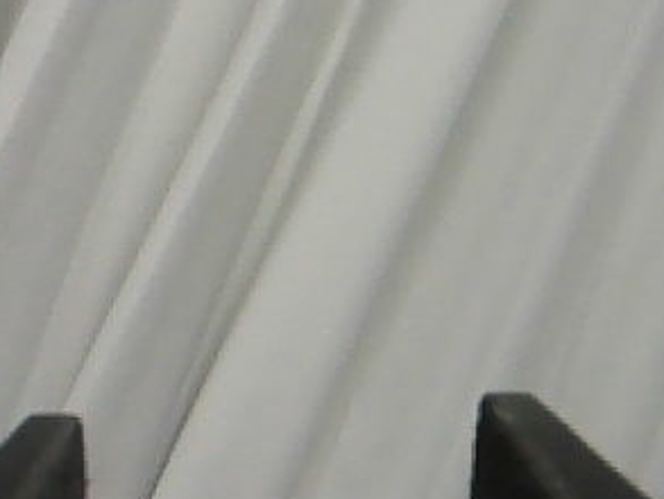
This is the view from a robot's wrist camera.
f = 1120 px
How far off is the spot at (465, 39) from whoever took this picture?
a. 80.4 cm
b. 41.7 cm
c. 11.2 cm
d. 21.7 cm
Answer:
a
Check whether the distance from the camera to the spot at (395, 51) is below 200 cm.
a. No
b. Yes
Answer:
b
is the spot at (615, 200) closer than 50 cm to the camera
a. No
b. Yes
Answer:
a
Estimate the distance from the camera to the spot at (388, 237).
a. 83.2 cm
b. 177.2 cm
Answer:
a
